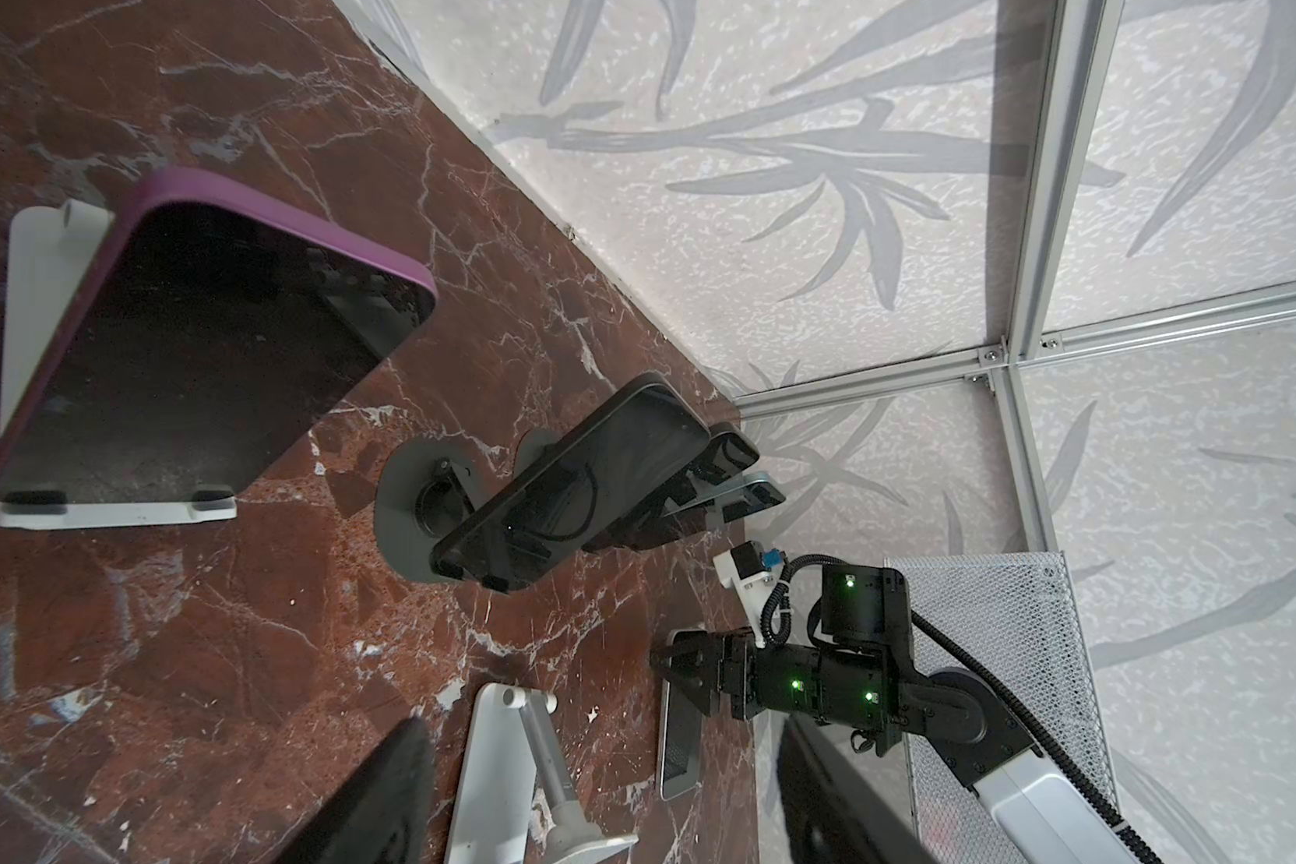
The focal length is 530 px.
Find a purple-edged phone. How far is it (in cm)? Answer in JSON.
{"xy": [237, 308], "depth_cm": 12.9}
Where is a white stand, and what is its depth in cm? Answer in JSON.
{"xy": [55, 237], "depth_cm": 19.1}
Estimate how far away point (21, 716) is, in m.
0.176
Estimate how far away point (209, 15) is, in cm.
25.4
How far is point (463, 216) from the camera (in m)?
0.383
